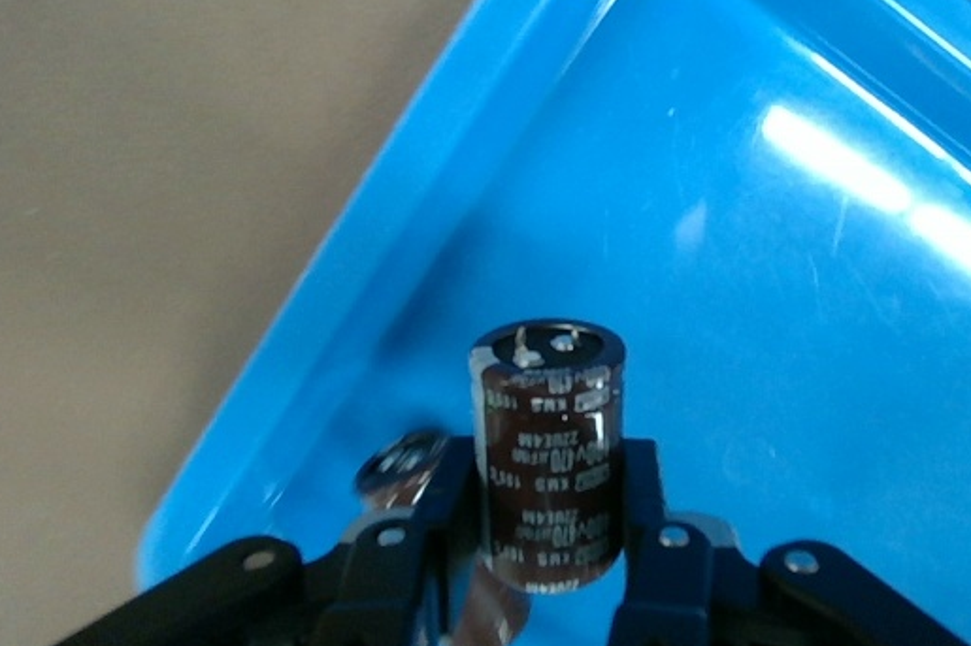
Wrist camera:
Q: In the real world, how long is the dark brown electrolytic capacitor @ (549,449)? In metres, please. No need to be exact.
A: 0.05m
Q: Give me the width of the dark brown electrolytic capacitor @ (549,449), please. In metres, please. No need to be exact.
A: 0.03m
Q: How far does the dark brown electrolytic capacitor @ (549,449) lie from the point of view of this shot? In metres, please. No need to be exact.
A: 0.13m
